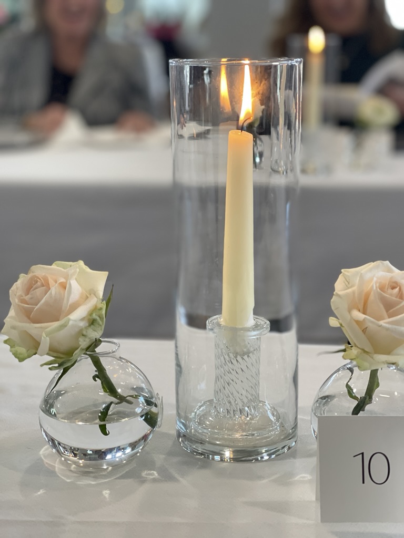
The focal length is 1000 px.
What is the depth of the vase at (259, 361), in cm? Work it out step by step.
Edges: (234, 59), (234, 460)
Physical span ≈ 31.5 cm
Span in pixels = 460 − 59 = 401 px
Distance from the camera = focal length × physical span ÷ span in pixels = 1000 × 31.5 ÷ 401 = 78.6 cm
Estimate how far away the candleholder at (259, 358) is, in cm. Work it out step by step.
Edges: (237, 60), (237, 461)
Physical span ≈ 31.5 cm
Span in pixels = 461 − 60 = 401 px
Distance from the camera = focal length × physical span ÷ span in pixels = 1000 × 31.5 ÷ 401 = 78.6 cm
